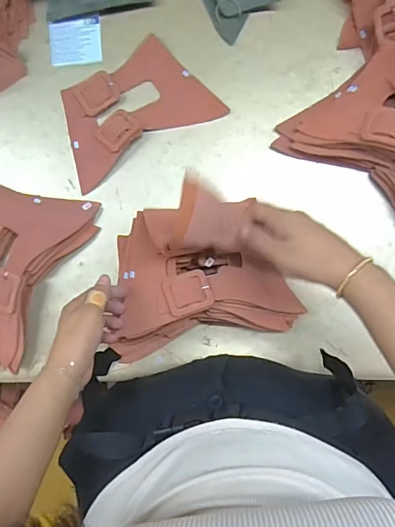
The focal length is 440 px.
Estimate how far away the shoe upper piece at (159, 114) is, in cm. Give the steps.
Edges: (80, 190), (227, 107)
Physical span ≈ 22.3 cm
Span in pixels = √((227 − 80)² + (190 − 107)²) = 169 px
Depth = focal length × physical span / span in pixels = 440 × 22.3 / 169 = 58.1 cm
